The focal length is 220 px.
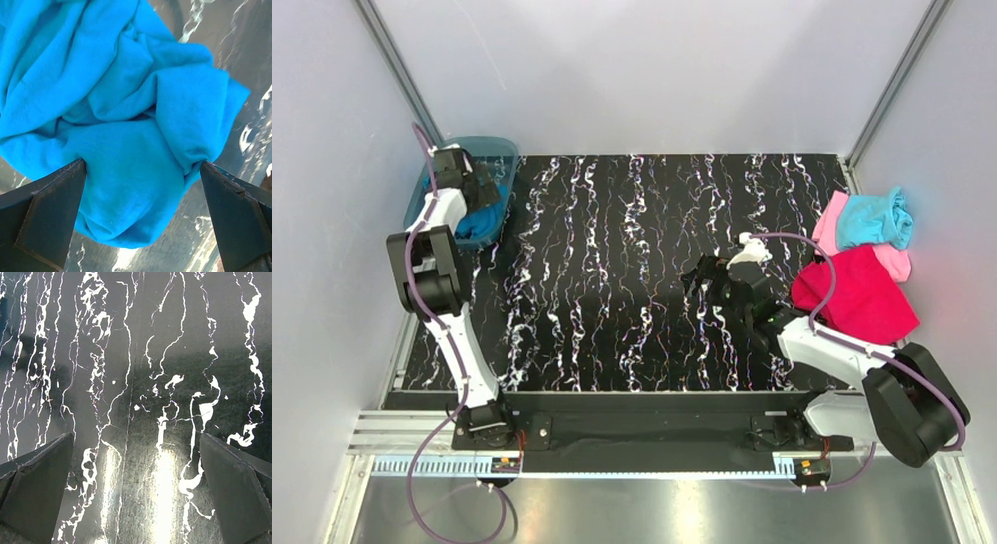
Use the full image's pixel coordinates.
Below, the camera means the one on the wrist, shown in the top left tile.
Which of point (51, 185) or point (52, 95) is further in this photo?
point (52, 95)

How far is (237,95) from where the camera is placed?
0.527 feet

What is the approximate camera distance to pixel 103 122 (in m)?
0.161

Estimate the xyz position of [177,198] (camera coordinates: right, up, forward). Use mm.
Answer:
(28, -42, 149)

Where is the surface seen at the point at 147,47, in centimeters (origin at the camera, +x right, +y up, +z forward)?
(0.9, 6.9, 17.2)

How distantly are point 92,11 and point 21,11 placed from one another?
47 millimetres

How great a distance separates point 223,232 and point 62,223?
7.8 cm

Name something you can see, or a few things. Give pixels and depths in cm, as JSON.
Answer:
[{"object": "bunched blue t-shirt", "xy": [106, 85], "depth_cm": 16.3}]

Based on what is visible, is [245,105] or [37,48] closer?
[37,48]

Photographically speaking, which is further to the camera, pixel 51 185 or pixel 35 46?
pixel 35 46

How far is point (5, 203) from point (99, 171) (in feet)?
0.247

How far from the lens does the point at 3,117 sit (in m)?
0.154

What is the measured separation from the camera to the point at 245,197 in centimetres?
8.4

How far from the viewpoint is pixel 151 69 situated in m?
0.169

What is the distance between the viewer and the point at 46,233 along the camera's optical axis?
0.091m

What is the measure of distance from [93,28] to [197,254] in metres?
0.235

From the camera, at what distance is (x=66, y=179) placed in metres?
0.112

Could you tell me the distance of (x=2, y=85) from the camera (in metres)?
0.156
